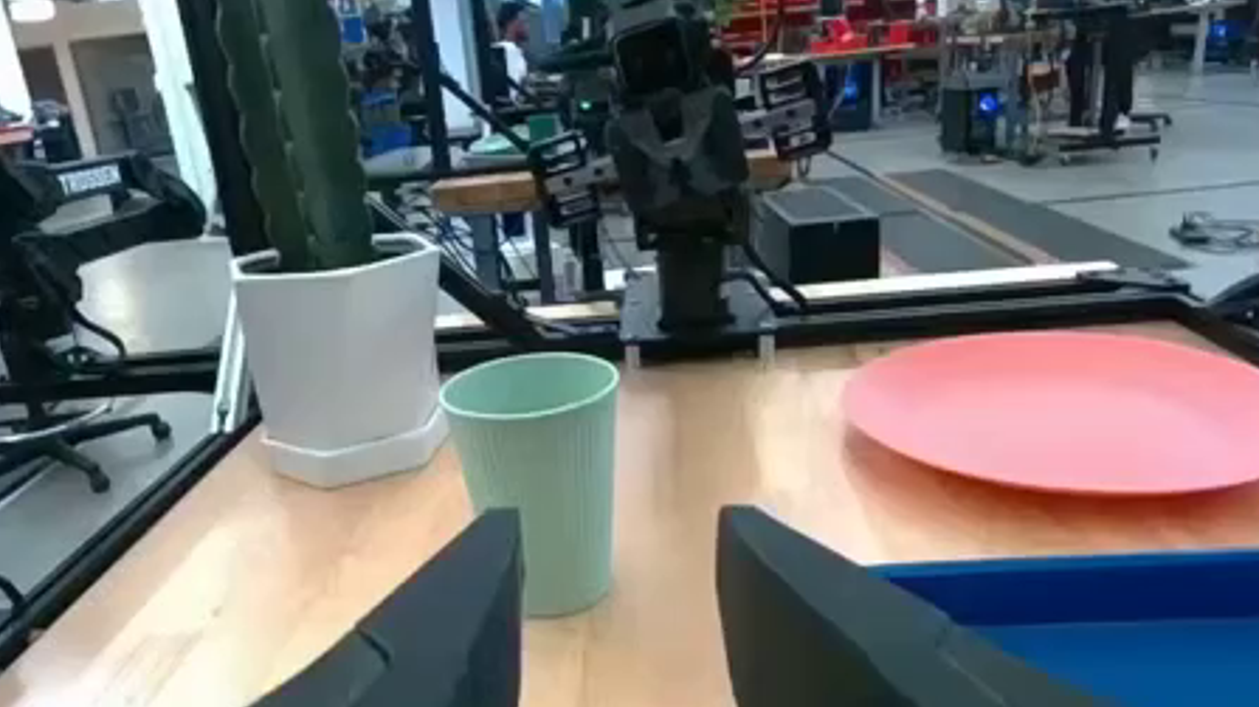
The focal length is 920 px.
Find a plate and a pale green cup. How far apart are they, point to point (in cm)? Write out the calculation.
Plate: at (1043, 409), depth ≈ 56.9 cm
Pale green cup: at (556, 415), depth ≈ 37.5 cm
Difference in the image plane ≈ 30.7 cm
Depth difference = 56.9 - 37.5 = 19.4 cm
Distance = √(difference in the image plane² + depth difference²) = √(30.7² + 19.4²) = 36.3 cm
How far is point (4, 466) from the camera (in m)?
2.910
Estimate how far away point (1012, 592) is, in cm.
37.3
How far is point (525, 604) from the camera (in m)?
0.422
